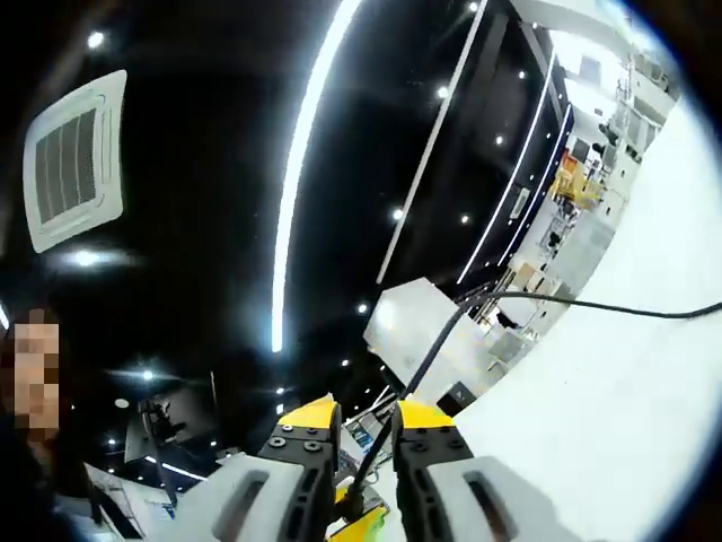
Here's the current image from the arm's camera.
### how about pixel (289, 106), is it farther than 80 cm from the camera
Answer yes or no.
Yes.

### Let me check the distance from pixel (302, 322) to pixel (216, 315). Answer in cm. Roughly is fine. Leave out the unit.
127

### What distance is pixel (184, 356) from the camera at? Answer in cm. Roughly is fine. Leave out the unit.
233

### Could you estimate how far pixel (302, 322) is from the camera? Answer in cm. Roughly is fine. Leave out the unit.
329

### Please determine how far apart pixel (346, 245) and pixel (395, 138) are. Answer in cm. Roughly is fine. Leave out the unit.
145

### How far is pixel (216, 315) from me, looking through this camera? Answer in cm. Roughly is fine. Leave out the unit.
234

